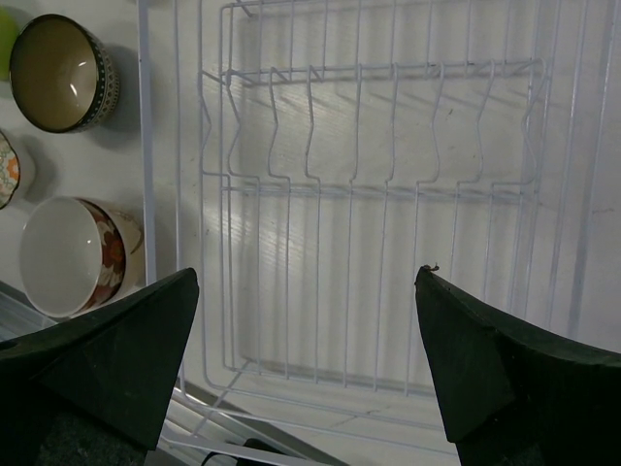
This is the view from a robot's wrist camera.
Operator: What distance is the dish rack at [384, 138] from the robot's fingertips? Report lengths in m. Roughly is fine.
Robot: 0.24 m.
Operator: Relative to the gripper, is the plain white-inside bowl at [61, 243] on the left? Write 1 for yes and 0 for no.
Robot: 1
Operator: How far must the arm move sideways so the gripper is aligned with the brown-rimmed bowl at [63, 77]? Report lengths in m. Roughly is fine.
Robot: Left 0.28 m.
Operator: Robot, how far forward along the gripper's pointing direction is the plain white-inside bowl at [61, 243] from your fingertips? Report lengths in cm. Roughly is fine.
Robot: 17 cm.
